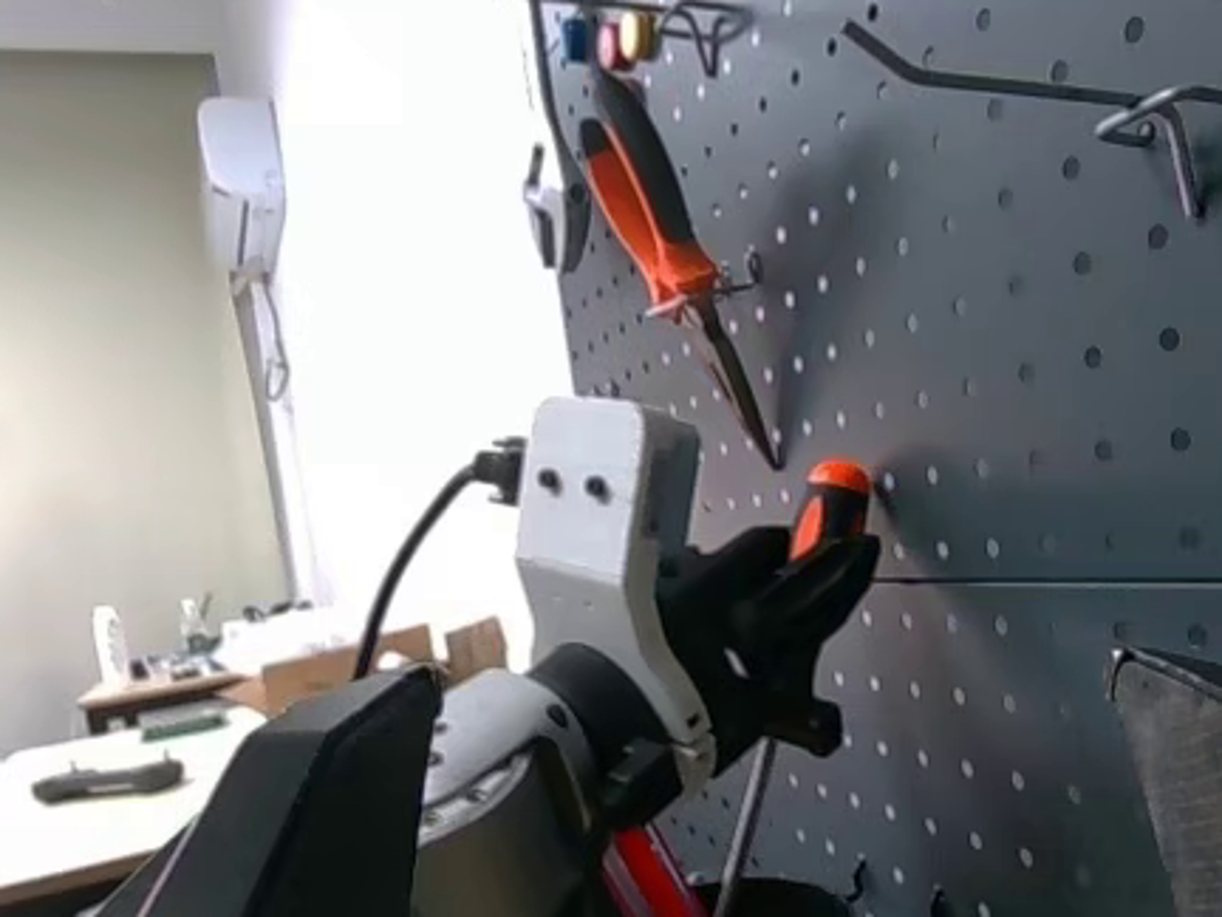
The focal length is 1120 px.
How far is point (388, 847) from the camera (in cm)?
8.9
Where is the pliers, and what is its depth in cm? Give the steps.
Location: (632, 174)
Edges: (594, 91), (747, 436)
Size in the image = √((747 - 594)² + (436 - 91)²) = 377 px
Actual size ≈ 13.8 cm
Depth = focal length × actual size / size in the image = 1120 × 13.8 / 377 = 41.0 cm
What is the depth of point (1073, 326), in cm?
27.8
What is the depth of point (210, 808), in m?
0.075
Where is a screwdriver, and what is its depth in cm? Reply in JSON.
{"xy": [833, 513], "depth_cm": 37.2}
